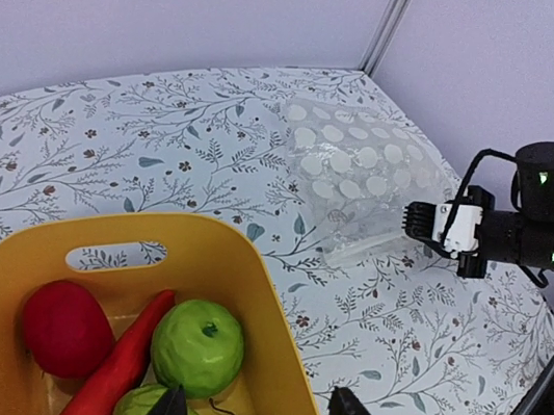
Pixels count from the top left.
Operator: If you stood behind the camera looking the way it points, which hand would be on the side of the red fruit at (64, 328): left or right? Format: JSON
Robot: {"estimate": "left"}
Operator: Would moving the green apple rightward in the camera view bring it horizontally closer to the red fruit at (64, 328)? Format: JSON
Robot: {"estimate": "no"}
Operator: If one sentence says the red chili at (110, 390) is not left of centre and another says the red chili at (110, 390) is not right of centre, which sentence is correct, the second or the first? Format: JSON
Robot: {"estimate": "the second"}
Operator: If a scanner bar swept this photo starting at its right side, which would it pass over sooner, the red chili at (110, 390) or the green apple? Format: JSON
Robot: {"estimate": "the green apple"}
